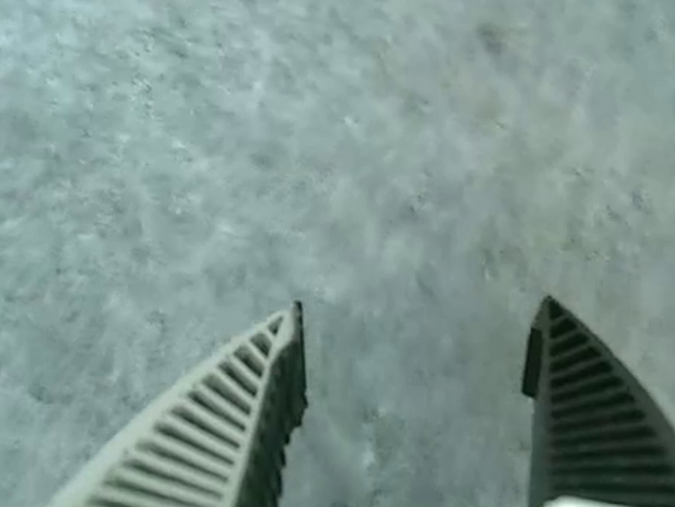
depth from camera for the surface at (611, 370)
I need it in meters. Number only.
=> 0.103
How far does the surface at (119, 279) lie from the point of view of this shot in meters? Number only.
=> 0.149
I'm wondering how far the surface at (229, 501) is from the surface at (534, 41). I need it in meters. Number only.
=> 0.156
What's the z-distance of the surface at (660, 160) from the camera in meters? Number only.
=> 0.193
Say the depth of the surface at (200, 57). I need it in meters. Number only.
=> 0.165
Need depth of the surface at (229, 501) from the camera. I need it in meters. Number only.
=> 0.085
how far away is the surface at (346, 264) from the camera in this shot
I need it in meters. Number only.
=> 0.162
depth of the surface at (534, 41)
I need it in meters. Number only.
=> 0.191
